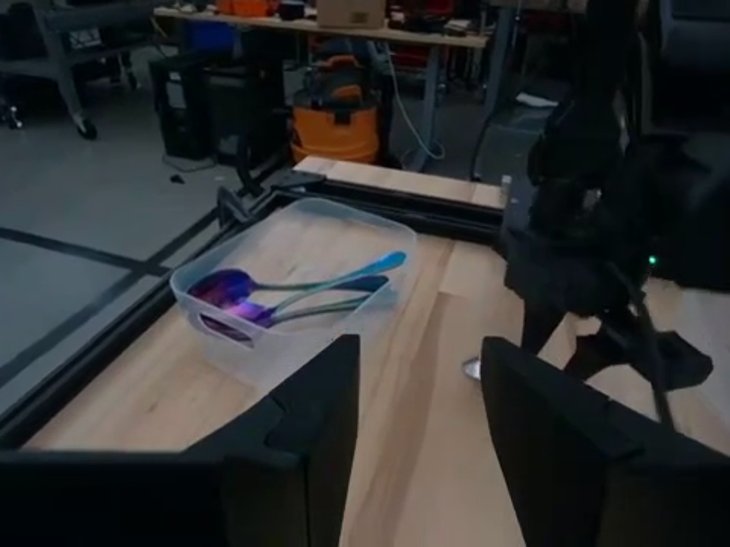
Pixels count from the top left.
The estimated depth of the spot at 107,129 from the camera is 3.37m.
Seen from the camera, the spot at 385,455 lies at a depth of 0.36m.
Looking through the camera, the spot at 259,154 is about 2.86m away.
The spot at 342,129 and the spot at 67,225 sit about 1.38m from each other.
In camera coordinates, the spot at 67,225 has a depth of 2.32m.
Along the camera's viewing axis, the spot at 379,69 is 2.87m out.
